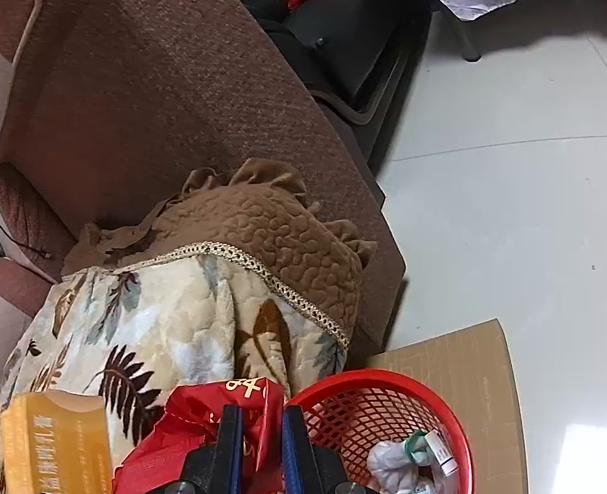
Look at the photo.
<question>Does the camera see pixel (x=420, y=269) at a greater distance than the red basket seen at (x=389, y=384)? Return a boolean.</question>
<answer>True</answer>
<question>Pixel (x=67, y=121) vs pixel (x=487, y=370): how much deeper into the scene is the first? Answer in a sentence.</question>
<answer>From the camera, pixel (x=67, y=121) is more distant than pixel (x=487, y=370) by 3.8 inches.</answer>
<question>Of pixel (x=195, y=466) and pixel (x=140, y=431), which one is farther from the camera? Answer in a sentence.</question>
<answer>Checking pixel (x=140, y=431) against pixel (x=195, y=466), the farther from the camera turns out to be pixel (x=140, y=431).</answer>
<question>From where the camera sits, does pixel (x=533, y=349) lie nearer than pixel (x=445, y=367)? Return a boolean.</question>
<answer>False</answer>
<question>Pixel (x=420, y=269) from the red basket seen at (x=389, y=384), distance? Answer in a sentence.</question>
<answer>The 3D distance between pixel (x=420, y=269) and the red basket seen at (x=389, y=384) comes to 20.5 inches.</answer>
